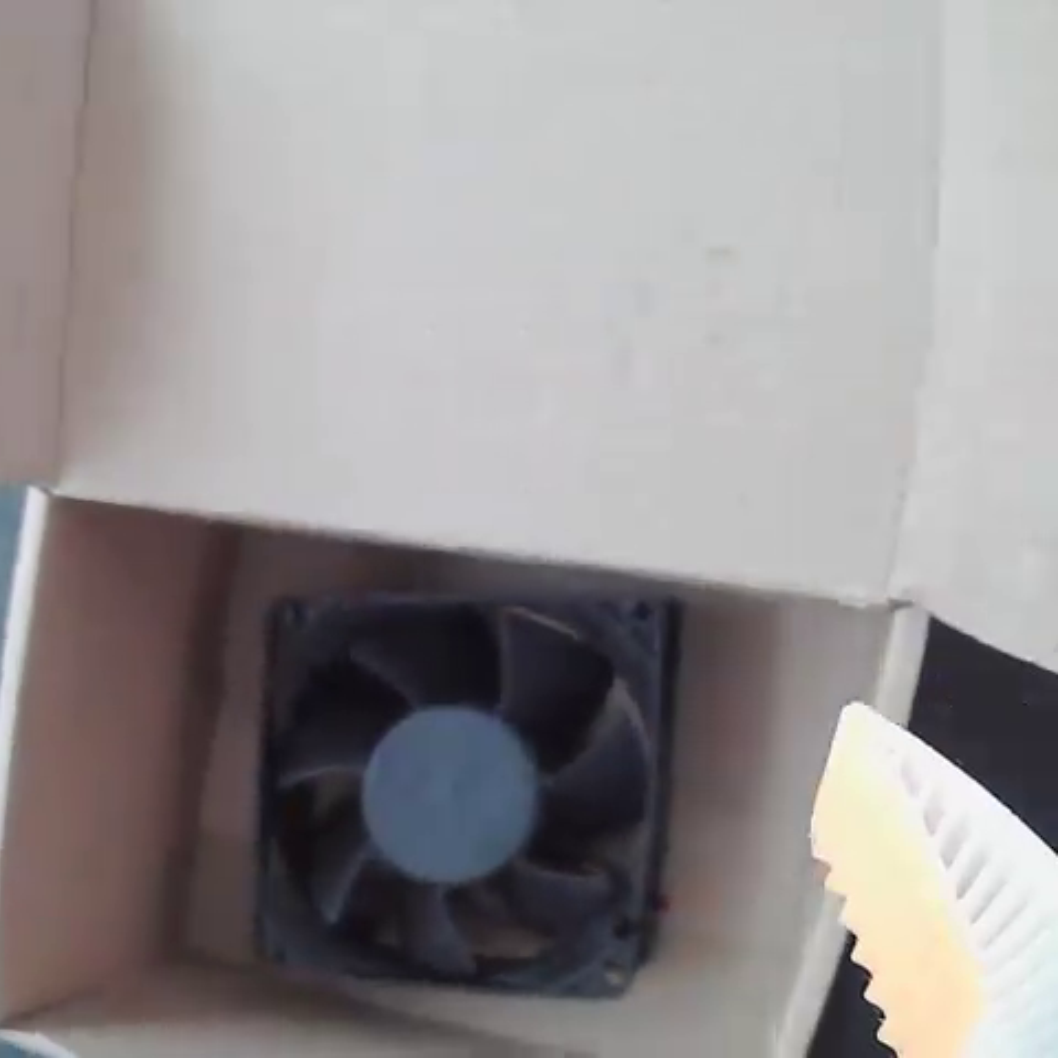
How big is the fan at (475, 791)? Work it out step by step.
True size ≈ 9.2 cm
Edges: (265, 781), (661, 800)
Size in pixels = sqrt((661 - 265)^2 + (800 - 781)^2) = 396 px
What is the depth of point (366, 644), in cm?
27.5
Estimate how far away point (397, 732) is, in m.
0.254
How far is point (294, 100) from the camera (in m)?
0.208
